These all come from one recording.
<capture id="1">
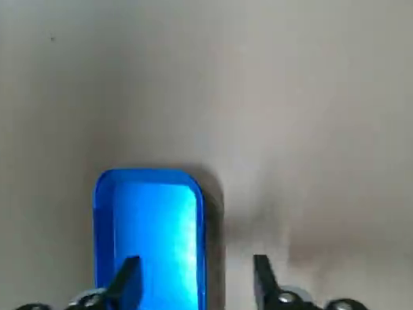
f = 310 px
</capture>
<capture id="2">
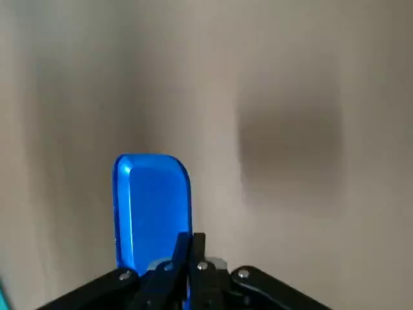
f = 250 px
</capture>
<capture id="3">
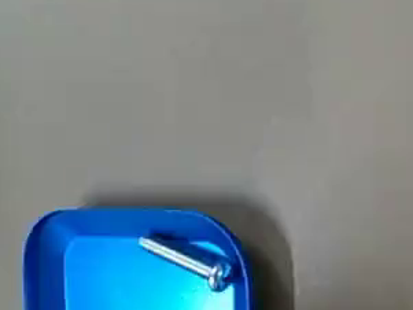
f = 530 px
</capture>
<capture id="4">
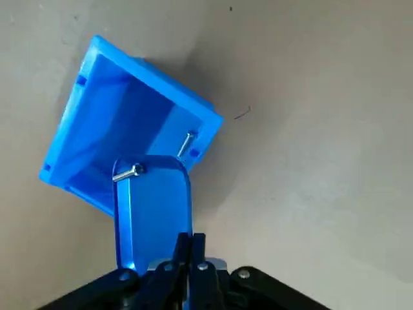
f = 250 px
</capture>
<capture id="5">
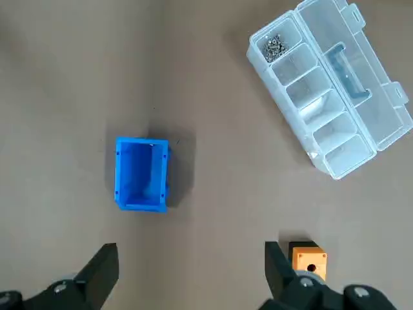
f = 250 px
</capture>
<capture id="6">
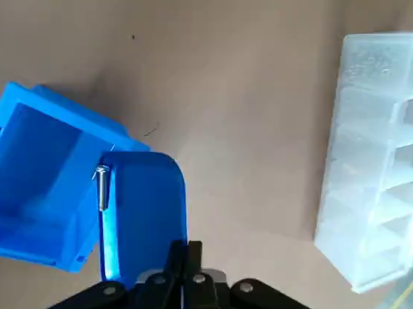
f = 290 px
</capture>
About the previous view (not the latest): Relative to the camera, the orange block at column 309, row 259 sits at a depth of 59.9 centimetres.
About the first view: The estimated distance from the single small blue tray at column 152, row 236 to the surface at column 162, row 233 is 0.9 centimetres.
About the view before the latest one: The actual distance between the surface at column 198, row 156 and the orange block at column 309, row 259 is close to 36.7 centimetres.
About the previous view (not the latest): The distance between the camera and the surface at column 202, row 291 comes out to 66.5 centimetres.
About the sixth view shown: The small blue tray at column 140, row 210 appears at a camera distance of 15.1 centimetres.
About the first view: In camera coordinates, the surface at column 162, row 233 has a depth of 20.8 centimetres.
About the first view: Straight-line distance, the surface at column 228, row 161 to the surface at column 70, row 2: 19.0 centimetres.
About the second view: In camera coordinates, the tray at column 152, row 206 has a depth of 16.8 centimetres.
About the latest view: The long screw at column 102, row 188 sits 14.7 centimetres from the camera.
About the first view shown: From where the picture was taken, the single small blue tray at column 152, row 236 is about 21.2 centimetres away.
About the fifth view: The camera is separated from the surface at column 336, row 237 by 65.4 centimetres.
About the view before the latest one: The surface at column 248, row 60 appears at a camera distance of 60.7 centimetres.
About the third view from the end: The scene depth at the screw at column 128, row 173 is 16.3 centimetres.
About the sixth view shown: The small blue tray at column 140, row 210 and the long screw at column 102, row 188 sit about 2.3 centimetres from each other.
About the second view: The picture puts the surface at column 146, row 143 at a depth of 34.9 centimetres.
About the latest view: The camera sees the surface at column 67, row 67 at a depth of 26.8 centimetres.
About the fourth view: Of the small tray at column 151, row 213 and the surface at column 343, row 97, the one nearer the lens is the small tray at column 151, row 213.
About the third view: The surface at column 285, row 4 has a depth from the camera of 15.6 centimetres.
